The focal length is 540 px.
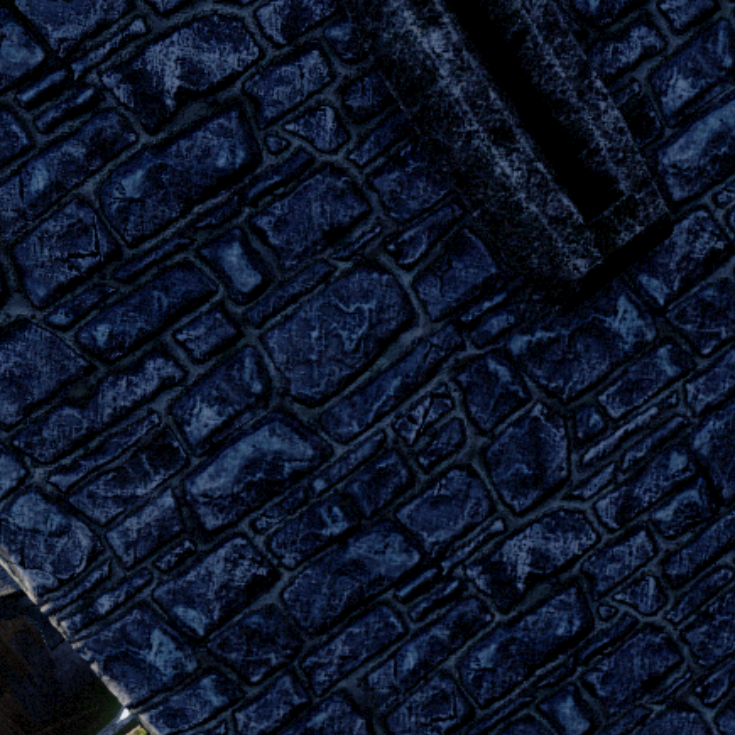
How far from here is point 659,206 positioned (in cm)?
334

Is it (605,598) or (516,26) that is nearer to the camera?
(516,26)

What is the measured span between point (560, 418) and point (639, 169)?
150 cm

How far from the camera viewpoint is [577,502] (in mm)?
3637

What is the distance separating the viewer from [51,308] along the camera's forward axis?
2.84 meters

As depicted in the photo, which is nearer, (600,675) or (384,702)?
(384,702)

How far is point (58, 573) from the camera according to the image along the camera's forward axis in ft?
9.83

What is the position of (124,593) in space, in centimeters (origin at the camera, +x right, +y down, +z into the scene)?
(-145, 134, 304)

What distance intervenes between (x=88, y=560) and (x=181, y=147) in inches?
96.0

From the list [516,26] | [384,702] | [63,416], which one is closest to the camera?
[63,416]

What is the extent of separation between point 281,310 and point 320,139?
3.30 ft

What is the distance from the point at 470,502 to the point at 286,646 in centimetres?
144

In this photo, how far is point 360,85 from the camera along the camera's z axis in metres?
3.14

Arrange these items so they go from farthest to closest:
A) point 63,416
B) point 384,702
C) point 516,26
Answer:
point 384,702 > point 516,26 > point 63,416

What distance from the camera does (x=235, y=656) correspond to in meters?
3.21

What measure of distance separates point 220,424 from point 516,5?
9.31ft

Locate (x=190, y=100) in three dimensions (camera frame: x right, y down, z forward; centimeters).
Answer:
(-101, -149, 293)

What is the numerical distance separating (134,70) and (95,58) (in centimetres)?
21

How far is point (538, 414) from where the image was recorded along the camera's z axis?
3.53m

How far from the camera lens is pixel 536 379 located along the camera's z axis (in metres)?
3.51

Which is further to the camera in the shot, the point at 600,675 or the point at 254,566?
the point at 600,675

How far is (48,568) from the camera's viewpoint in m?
2.99

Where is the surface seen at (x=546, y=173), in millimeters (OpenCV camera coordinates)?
(971, -1083, 3180)
